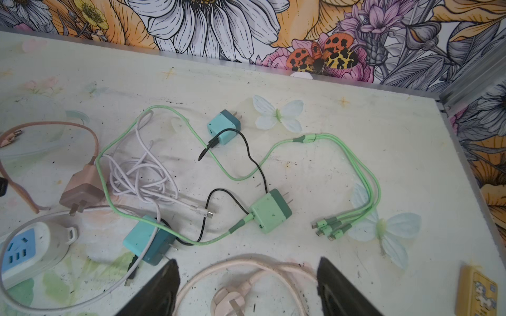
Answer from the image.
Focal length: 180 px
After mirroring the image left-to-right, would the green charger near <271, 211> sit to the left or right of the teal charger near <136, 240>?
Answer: Left.
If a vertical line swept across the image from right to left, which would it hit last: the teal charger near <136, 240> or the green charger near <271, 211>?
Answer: The teal charger.
